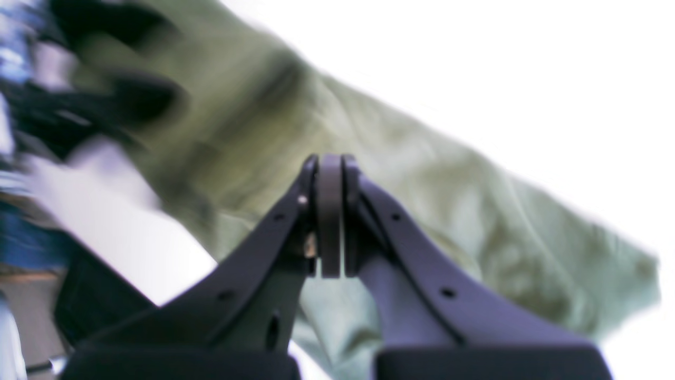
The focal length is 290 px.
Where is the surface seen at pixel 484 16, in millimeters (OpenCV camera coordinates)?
(97, -116, 191)

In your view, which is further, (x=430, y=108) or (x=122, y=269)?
(x=122, y=269)

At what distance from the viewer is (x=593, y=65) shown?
0.17 metres

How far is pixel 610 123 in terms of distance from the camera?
166 millimetres

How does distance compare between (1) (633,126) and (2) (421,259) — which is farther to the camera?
(1) (633,126)

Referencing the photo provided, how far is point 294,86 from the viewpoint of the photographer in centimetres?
22.7

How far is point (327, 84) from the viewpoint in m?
0.22

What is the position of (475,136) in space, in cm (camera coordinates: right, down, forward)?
(9.0, -3.5, 18.8)

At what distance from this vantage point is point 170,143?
0.791 ft

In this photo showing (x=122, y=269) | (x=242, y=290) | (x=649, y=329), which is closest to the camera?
(x=242, y=290)

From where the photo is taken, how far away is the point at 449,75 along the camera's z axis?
19.6 cm

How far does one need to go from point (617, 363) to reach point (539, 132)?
0.14m

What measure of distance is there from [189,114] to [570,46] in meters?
0.27

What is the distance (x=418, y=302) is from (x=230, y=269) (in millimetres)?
42

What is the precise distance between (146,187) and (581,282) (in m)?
0.34

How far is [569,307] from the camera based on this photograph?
16.7cm

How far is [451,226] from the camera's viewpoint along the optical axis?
0.19m

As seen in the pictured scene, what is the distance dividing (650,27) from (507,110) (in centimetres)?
8.8

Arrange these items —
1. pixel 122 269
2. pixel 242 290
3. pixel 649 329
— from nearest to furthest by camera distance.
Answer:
pixel 242 290 → pixel 649 329 → pixel 122 269

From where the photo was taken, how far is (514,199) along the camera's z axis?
18.0 cm

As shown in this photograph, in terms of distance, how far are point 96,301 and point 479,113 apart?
0.83 metres

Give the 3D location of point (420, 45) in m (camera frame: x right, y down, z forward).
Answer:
(0.058, -0.102, 0.203)
